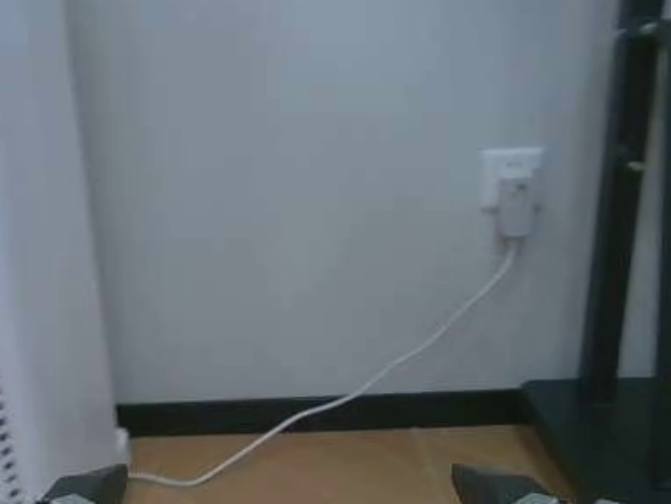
Comparing how far point [562, 452] and point [262, 253] are from the camera, the nearer is point [562, 452].
Comparing how far point [447, 453] and point [72, 155] are from the camera, the nearer is point [72, 155].
Comparing how far point [18, 244] and point [306, 23] are from the camera, the nearer is point [18, 244].
Taking depth into account, point [447, 453] and point [550, 260] are thirty-three centimetres apart.
As far as I can tell, point [550, 260] is one hundred eight centimetres from the camera.
